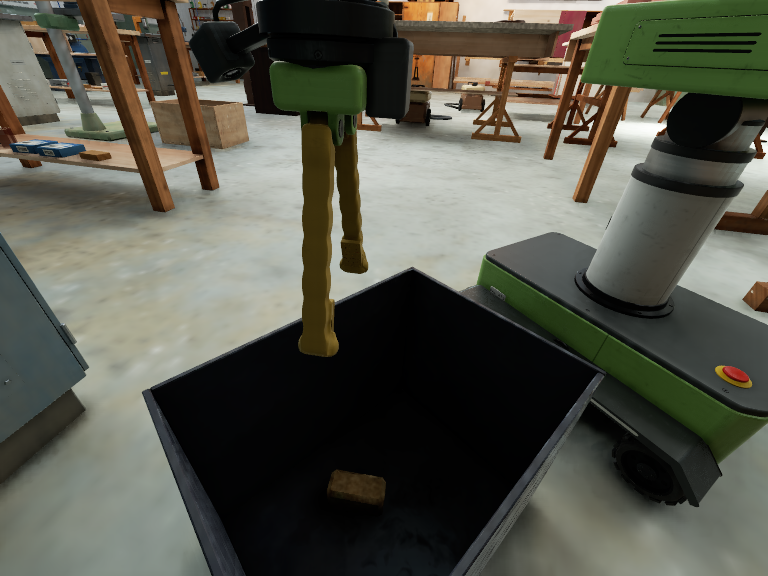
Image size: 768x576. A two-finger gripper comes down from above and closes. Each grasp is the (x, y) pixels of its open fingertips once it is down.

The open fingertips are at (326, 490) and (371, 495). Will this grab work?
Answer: No

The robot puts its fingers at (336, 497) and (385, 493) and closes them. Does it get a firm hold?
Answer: No

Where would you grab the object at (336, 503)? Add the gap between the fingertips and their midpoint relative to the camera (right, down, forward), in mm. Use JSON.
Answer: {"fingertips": [[354, 524], [360, 468]], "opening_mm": 89, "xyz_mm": [-46, 357, 573]}

